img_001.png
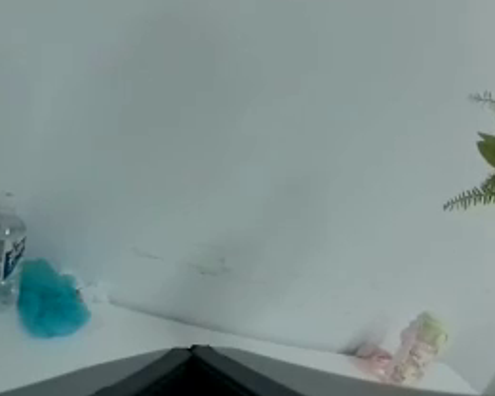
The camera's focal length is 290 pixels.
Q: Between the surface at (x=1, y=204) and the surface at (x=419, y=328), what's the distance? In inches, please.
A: 32.5 inches
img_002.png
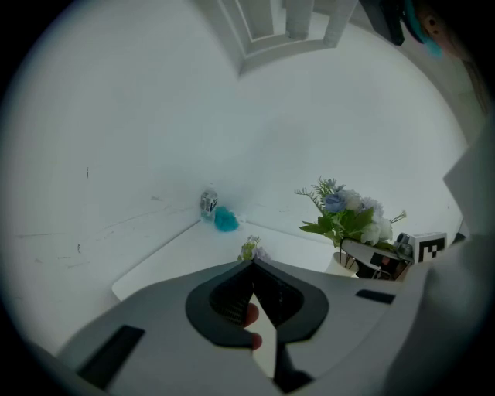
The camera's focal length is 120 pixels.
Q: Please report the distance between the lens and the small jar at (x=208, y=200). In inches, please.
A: 20.5 inches
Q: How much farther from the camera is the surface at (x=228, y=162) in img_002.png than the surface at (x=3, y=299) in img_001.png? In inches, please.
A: 10.5 inches
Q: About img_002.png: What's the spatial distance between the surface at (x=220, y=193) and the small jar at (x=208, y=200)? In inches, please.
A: 6.0 inches
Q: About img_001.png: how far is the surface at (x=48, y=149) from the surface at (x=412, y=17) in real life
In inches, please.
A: 32.6 inches
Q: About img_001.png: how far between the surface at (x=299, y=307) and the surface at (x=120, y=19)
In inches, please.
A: 27.1 inches
